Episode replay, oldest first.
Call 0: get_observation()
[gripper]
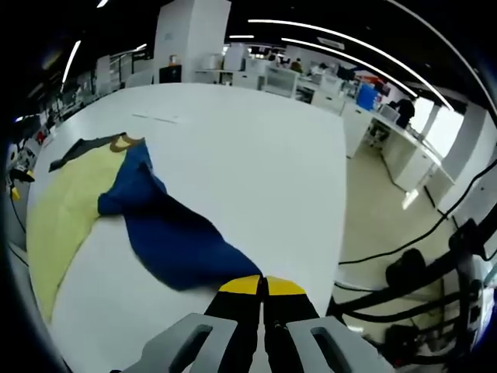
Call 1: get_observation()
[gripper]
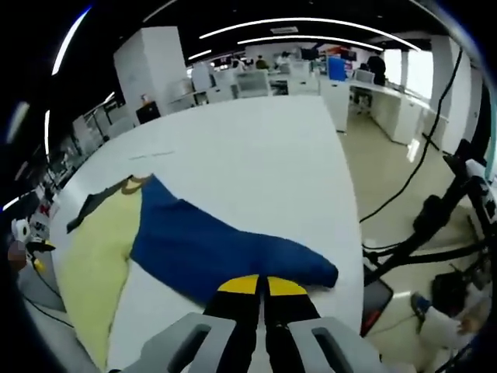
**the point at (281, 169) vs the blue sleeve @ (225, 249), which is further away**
The point at (281, 169).

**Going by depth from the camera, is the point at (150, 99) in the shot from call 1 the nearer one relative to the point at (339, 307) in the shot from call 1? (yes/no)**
No.

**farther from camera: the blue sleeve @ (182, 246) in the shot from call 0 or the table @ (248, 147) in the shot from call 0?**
The table.

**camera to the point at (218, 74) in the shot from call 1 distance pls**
71.1 inches.

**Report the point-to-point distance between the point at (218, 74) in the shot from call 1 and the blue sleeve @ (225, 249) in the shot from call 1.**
98.1 inches.

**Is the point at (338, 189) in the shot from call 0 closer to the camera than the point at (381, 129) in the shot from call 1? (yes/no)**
Yes.

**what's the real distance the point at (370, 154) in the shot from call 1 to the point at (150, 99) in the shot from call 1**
138.0 inches.

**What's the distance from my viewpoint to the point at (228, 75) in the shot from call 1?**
70.2 inches.

